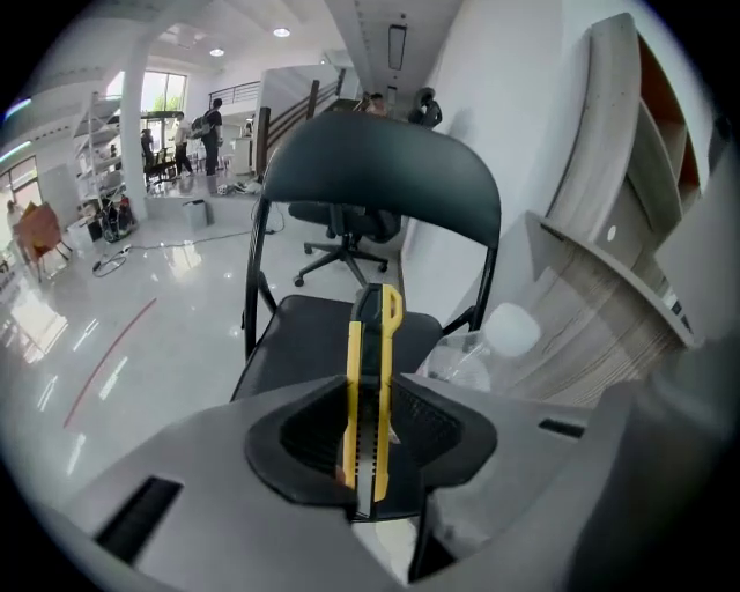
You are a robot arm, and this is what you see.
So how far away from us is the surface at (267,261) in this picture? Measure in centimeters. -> Roughly 115.1 cm from the viewpoint.
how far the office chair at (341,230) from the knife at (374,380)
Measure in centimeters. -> 79.4 cm or so.
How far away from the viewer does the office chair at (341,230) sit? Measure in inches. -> About 31.5 in.
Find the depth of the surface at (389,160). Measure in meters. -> Roughly 0.249 m.
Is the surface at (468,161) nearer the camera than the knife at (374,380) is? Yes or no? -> No.
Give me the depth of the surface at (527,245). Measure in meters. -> 0.291 m from the camera.
